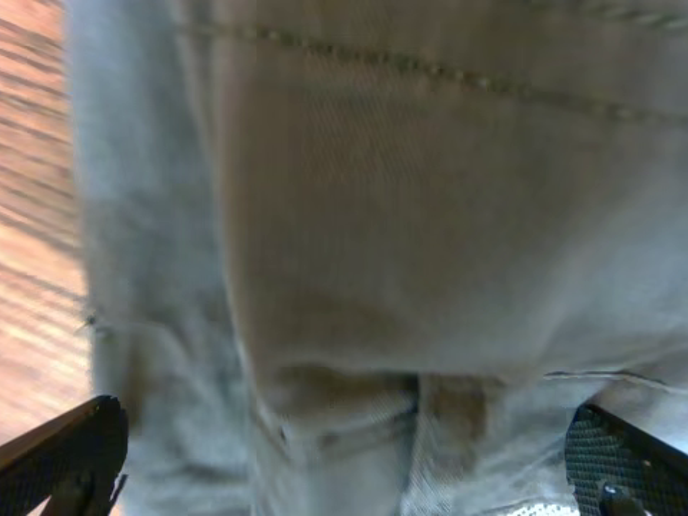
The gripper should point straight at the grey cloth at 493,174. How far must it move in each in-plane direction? right by 29mm; up by 47mm
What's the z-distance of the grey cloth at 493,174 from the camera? about 91mm
